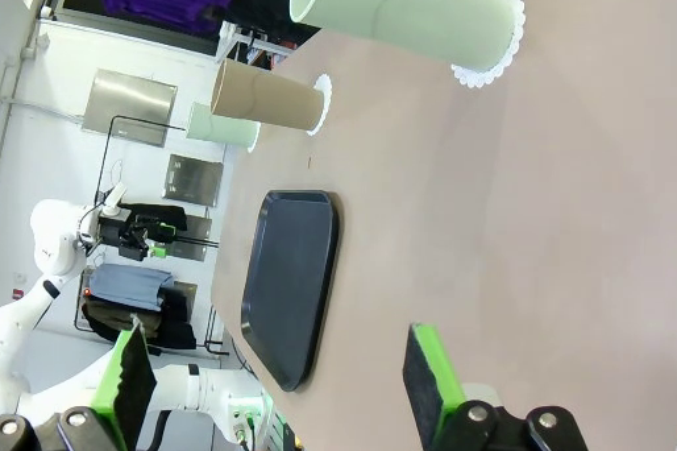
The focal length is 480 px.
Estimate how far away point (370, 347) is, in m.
0.441
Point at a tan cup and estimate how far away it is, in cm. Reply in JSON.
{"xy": [248, 92], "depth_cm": 65.1}
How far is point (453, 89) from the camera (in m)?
0.389
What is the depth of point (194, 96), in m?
4.458
